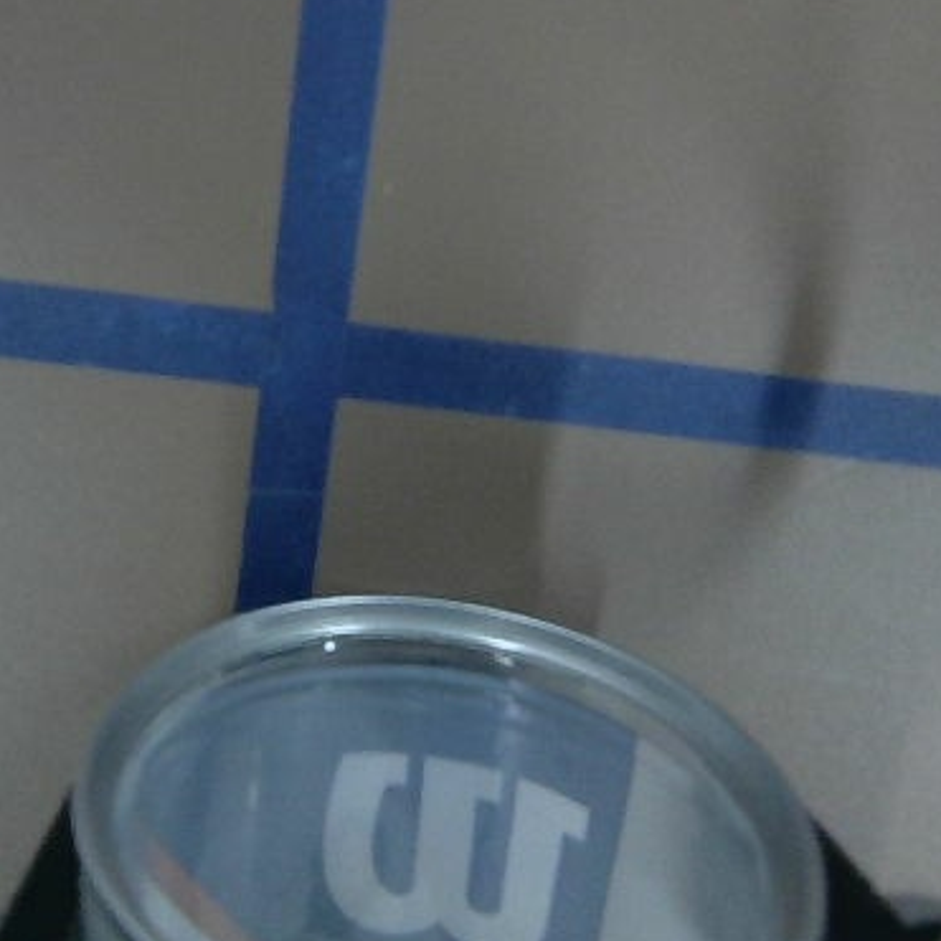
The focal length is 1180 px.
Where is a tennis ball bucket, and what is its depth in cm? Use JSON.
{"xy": [353, 792], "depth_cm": 13.9}
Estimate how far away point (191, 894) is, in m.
0.133
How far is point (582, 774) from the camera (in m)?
0.139
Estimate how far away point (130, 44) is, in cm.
13.7
